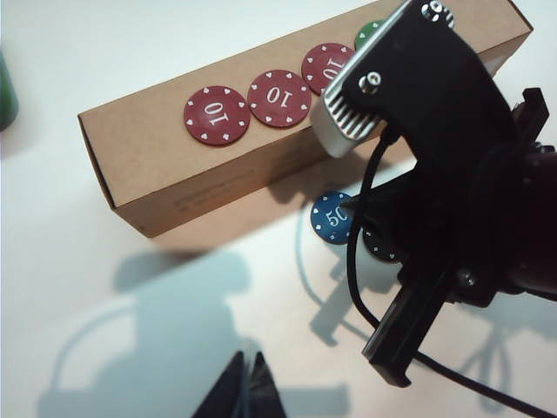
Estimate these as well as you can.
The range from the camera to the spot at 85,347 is 10.2 inches.
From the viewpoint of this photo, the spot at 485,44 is 10.2 inches away.
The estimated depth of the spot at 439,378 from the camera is 10.5 inches.
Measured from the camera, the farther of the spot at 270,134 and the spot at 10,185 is the spot at 10,185.
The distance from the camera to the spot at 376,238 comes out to 11.3 inches.
